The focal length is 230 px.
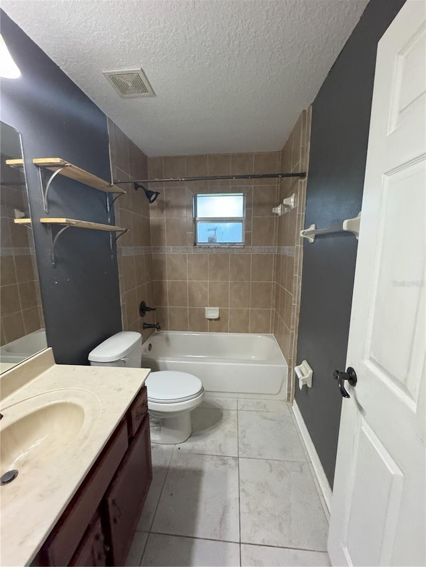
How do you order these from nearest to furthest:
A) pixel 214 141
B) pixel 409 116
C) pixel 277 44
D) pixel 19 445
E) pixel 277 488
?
pixel 409 116
pixel 19 445
pixel 277 44
pixel 277 488
pixel 214 141

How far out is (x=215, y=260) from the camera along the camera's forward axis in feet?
8.74

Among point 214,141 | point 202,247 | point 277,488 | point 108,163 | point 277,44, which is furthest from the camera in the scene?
point 202,247

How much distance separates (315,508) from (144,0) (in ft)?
8.34

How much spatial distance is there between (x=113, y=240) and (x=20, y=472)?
143 centimetres

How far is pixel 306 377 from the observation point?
157 centimetres

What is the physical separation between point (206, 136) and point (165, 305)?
6.05ft

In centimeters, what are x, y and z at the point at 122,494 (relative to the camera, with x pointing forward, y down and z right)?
(91, 85, -36)

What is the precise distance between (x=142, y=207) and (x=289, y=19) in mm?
1833

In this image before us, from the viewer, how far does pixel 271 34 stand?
41.8 inches

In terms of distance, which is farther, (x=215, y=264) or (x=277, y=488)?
(x=215, y=264)

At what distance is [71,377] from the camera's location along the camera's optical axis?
109 centimetres

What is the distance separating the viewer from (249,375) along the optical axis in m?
2.12

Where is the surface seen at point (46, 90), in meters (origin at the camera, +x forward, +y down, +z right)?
(1.18, -1.00, -0.86)

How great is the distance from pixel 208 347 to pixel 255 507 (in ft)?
5.32

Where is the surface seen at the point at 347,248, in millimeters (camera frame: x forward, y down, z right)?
(1102, -171, 649)

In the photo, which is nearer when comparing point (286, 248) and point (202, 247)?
point (286, 248)

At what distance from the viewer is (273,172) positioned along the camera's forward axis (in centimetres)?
247

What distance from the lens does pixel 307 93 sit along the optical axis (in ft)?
4.85

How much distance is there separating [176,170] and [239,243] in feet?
3.56

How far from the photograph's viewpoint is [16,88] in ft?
3.34

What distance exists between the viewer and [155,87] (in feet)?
4.59

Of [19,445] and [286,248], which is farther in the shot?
[286,248]
